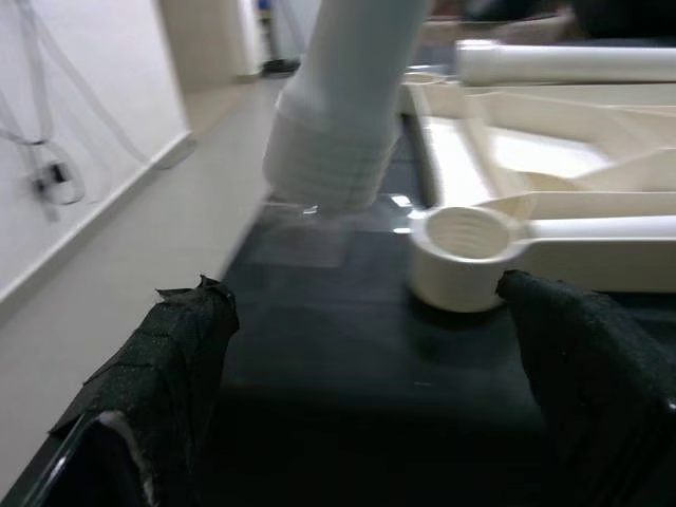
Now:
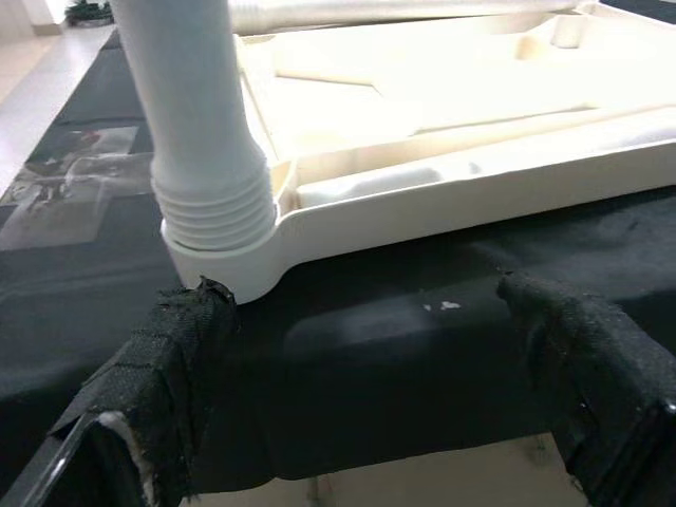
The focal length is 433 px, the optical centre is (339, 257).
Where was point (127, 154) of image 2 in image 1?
hidden
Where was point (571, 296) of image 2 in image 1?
on the gripper
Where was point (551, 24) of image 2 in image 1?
out of view
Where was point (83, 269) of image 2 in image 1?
[338, 293]
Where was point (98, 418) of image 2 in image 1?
on the gripper
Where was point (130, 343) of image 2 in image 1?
on the gripper
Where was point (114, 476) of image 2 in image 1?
on the gripper
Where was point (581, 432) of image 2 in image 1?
on the gripper
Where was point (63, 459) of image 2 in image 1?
on the gripper
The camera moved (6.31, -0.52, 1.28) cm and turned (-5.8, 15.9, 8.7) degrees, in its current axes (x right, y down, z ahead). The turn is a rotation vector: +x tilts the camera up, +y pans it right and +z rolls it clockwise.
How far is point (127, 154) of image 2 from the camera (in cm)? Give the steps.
Match in image 1: hidden, so can't triangulate
Depth by eye ≈ 30.7 cm
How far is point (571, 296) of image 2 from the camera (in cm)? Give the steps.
Match in image 1: it moves with the camera, so can't triangulate
Depth by eye ≈ 8.3 cm
